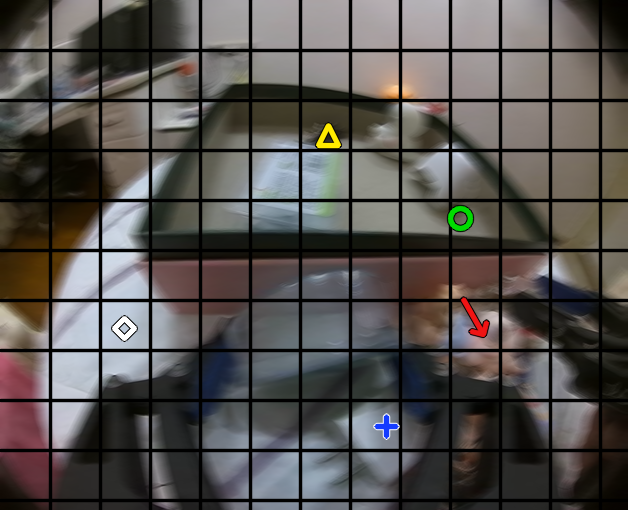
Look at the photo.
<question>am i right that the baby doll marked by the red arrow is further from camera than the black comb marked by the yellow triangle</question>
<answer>no</answer>
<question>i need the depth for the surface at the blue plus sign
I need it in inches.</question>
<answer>3.4 inches</answer>
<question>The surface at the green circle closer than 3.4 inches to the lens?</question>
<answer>no</answer>
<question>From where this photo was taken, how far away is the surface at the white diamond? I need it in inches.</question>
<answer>3.9 inches</answer>
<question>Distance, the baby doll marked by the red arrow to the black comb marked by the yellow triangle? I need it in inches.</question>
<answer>9.1 inches</answer>
